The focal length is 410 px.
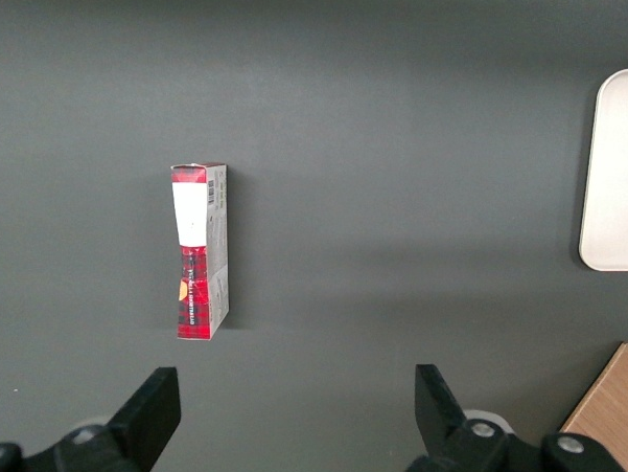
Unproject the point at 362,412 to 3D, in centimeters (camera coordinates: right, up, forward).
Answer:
(7.1, -26.1, 59.3)

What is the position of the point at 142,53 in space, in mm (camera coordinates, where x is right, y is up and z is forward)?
(-213, 226, 509)

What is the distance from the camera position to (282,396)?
23.17 inches

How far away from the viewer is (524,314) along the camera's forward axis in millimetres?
565

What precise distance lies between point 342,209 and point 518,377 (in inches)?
14.13

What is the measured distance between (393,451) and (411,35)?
58.5 cm

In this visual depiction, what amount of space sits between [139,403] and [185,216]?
1.147 feet

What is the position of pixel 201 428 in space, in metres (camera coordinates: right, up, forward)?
(-0.167, -0.285, 0.599)

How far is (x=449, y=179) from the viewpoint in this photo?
53.3 cm

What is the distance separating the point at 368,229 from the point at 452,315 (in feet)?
0.569

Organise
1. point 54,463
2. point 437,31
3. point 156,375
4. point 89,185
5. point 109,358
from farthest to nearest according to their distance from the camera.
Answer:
point 109,358, point 89,185, point 437,31, point 156,375, point 54,463

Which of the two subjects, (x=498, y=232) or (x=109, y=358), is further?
(x=109, y=358)

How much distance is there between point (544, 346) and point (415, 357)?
0.613 feet

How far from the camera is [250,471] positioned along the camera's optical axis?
0.609 meters

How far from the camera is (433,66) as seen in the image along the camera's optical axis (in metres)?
0.509

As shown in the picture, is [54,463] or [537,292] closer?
[54,463]

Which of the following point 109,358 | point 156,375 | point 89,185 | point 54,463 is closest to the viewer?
point 54,463

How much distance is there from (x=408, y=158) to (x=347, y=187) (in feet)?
0.288

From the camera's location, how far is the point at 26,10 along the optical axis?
0.501 m

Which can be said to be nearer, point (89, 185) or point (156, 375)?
point (156, 375)

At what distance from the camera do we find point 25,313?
1.864 ft

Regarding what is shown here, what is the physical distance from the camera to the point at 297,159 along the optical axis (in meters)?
0.531

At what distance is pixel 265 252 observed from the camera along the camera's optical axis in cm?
55.4
